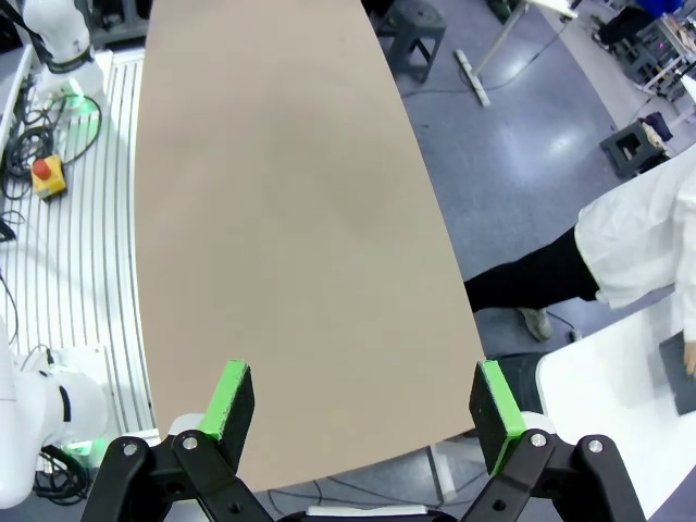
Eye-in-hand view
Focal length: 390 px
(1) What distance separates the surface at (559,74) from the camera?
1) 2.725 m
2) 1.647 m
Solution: 1)
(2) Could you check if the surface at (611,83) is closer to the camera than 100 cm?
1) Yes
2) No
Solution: 2)
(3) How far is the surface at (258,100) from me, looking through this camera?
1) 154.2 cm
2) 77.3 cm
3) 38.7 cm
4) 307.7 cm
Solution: 2)
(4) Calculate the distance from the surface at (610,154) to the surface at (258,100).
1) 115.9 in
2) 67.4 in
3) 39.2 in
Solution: 1)
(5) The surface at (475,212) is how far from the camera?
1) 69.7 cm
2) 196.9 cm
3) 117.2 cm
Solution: 2)
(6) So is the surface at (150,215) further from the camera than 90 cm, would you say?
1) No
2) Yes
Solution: 1)
